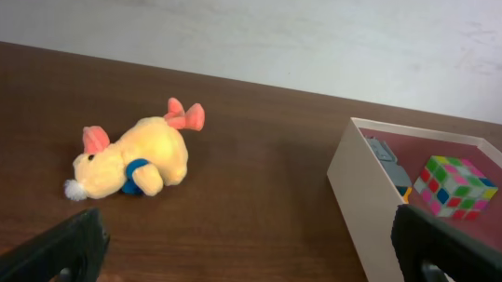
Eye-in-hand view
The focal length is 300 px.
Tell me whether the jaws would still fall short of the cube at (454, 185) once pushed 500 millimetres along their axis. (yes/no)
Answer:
no
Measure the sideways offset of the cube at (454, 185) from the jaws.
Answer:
About 243 millimetres to the right.
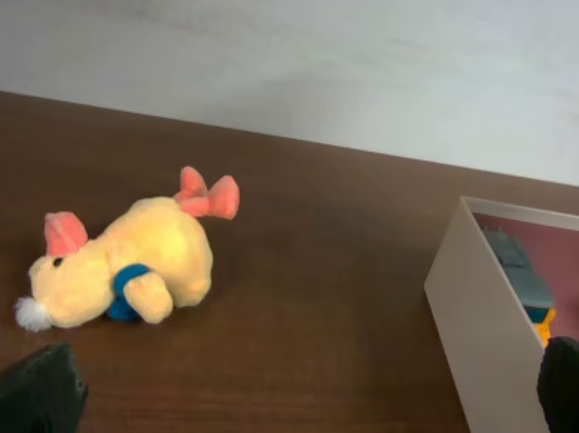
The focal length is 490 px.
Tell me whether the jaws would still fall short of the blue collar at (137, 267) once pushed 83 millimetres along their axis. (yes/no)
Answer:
yes
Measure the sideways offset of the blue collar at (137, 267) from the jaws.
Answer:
About 110 millimetres to the left.
